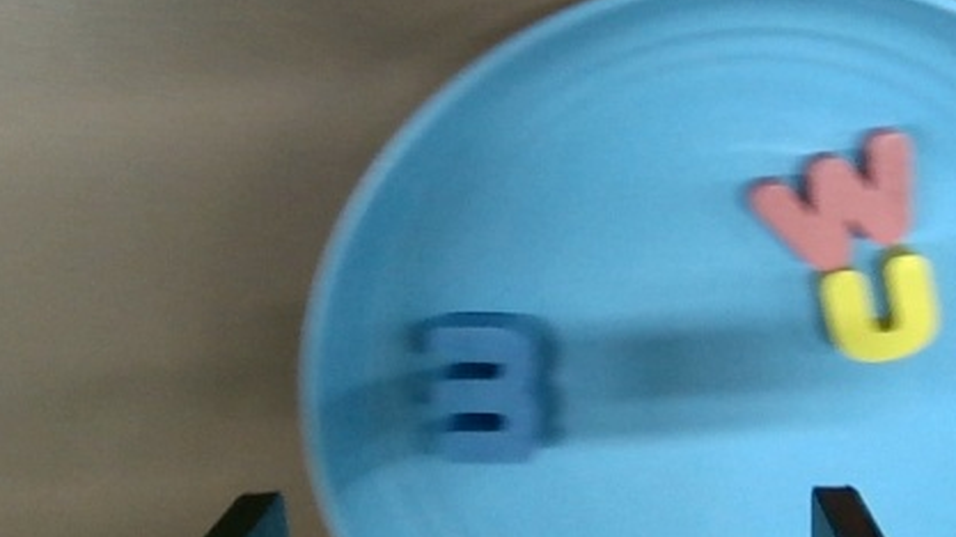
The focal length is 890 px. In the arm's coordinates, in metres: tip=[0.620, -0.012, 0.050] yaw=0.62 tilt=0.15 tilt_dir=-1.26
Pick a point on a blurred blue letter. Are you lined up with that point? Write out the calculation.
Blurred blue letter: at (484, 388)
Going straight down, the gripper lands at: (572, 375)
Error right in the picture ≈ -0.021 m
Error up in the picture ≈ -0.001 m
Picture right, in the arm's axes = (cos(yaw), sin(yaw)) = (cos(0.62), sin(0.62)) = (0.814, 0.581)
Picture up, in the arm's axes = (-sin(yaw), cos(yaw)) = (-0.581, 0.814)
Move = error right · picture right + error up · picture up = -0.021 · (0.814, 0.581) + (-0.001) · (-0.581, 0.814) = (-0.017, -0.013) m
Goal = tip + move = (0.620, -0.012) + (-0.017, -0.013) = (0.603, -0.025) m
Distance to move = √((-0.017)² + (-0.013)²) = 0.021 m
Lined up (within 0.02 m)? 0.021 ≥ 0.02, so no
